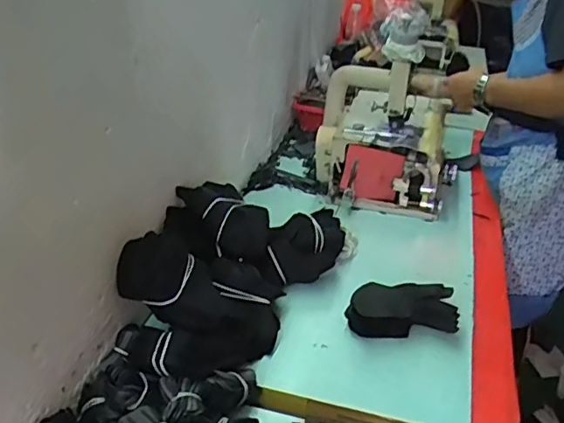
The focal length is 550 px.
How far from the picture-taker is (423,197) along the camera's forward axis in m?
1.142

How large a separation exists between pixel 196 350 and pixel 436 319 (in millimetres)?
356

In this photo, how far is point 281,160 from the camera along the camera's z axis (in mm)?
1408

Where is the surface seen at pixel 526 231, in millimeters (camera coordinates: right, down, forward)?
(499, 40, 1129)

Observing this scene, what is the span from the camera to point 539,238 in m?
1.129

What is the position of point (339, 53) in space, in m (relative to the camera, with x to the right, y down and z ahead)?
(0.196, -0.536, 1.882)

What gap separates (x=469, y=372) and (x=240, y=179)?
0.705 metres

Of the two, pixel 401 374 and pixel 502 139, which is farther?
pixel 502 139

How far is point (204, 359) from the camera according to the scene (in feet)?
2.395

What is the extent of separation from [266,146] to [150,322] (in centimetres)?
64.9

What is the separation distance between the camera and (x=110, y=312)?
2.443ft

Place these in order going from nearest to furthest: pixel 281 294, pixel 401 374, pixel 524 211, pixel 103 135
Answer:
1. pixel 103 135
2. pixel 401 374
3. pixel 281 294
4. pixel 524 211

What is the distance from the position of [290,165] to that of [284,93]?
0.588 feet

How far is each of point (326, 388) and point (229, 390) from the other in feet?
0.476

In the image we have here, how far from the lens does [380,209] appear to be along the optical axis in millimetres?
1178

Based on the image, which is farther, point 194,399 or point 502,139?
point 502,139

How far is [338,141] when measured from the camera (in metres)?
1.175

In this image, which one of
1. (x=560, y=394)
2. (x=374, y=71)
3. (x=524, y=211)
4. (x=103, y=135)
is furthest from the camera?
(x=560, y=394)

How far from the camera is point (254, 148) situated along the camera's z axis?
132.4cm

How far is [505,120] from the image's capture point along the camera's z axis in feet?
3.745

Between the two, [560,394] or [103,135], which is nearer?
[103,135]

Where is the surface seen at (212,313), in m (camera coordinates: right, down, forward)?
(-0.095, 0.140, 0.760)

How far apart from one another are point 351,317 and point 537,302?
56.5 centimetres
